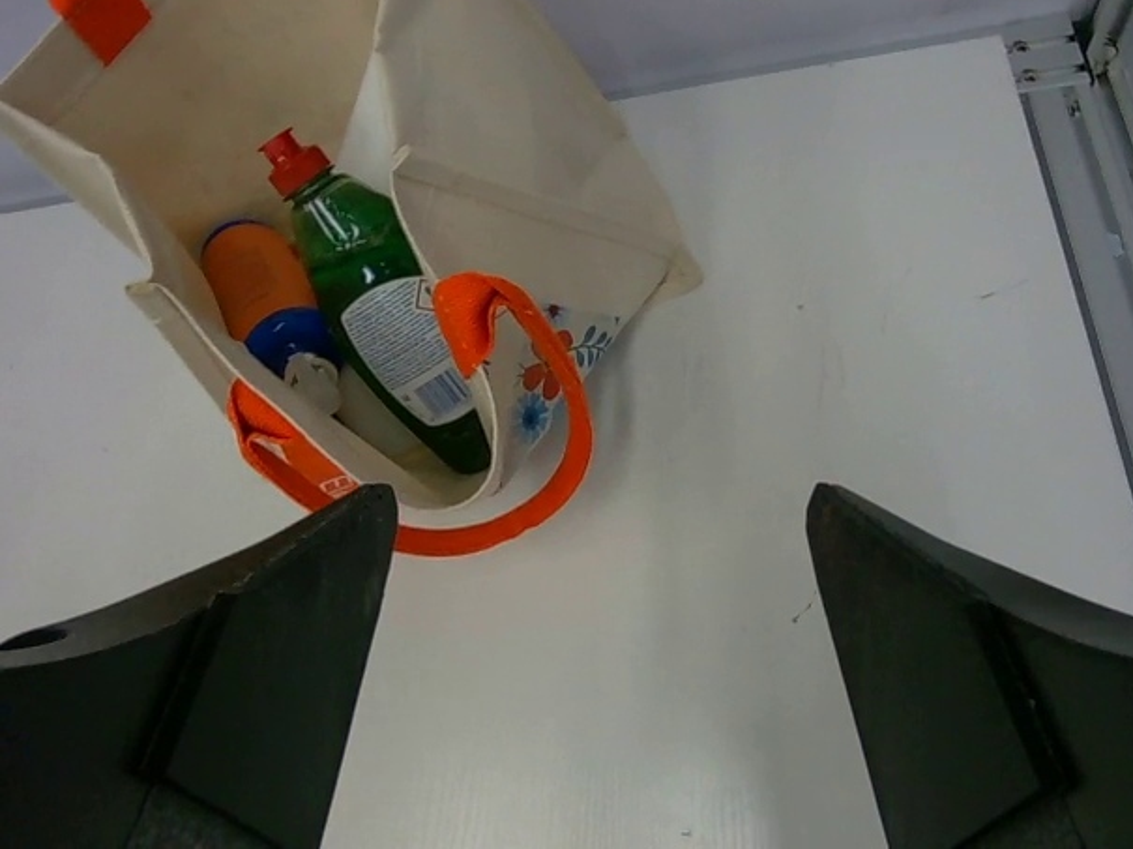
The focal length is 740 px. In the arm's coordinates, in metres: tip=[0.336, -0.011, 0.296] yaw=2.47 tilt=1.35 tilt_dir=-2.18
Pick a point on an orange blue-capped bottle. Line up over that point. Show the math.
Orange blue-capped bottle: pixel (263, 285)
Where the gripper would land: (733, 677)
Offset right in the image ≈ -0.235 m
Offset up in the image ≈ 0.199 m
Image right, in the arm's axes = (cos(yaw), sin(yaw)) = (cos(2.47), sin(2.47)) = (-0.783, 0.622)
Image up, in the arm's axes = (-sin(yaw), cos(yaw)) = (-0.622, -0.783)
Move = offset right × image right + offset up × image up = -0.235 × (-0.783, 0.622) + 0.199 × (-0.622, -0.783) = (0.060, -0.302) m
New position = tip + move = (0.336, -0.011) + (0.060, -0.302) = (0.396, -0.313) m
Distance to move = √(0.060² + (-0.302)²) = 0.308 m
Already lined up (within 0.02 m)? 0.308 ≥ 0.02, so no
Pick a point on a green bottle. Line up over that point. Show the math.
Green bottle: pixel (382, 315)
Where the gripper would land: (733, 677)
Offset right in the image ≈ -0.156 m
Offset up in the image ≈ 0.167 m
Image right, in the arm's axes = (cos(yaw), sin(yaw)) = (cos(2.47), sin(2.47)) = (-0.783, 0.622)
Image up, in the arm's axes = (-sin(yaw), cos(yaw)) = (-0.622, -0.783)
Move = offset right × image right + offset up × image up = -0.156 × (-0.783, 0.622) + 0.167 × (-0.622, -0.783) = (0.018, -0.228) m
New position = tip + move = (0.336, -0.011) + (0.018, -0.228) = (0.354, -0.239) m
Distance to move = √(0.018² + (-0.228)²) = 0.229 m
Already lined up (within 0.02 m)? 0.229 ≥ 0.02, so no
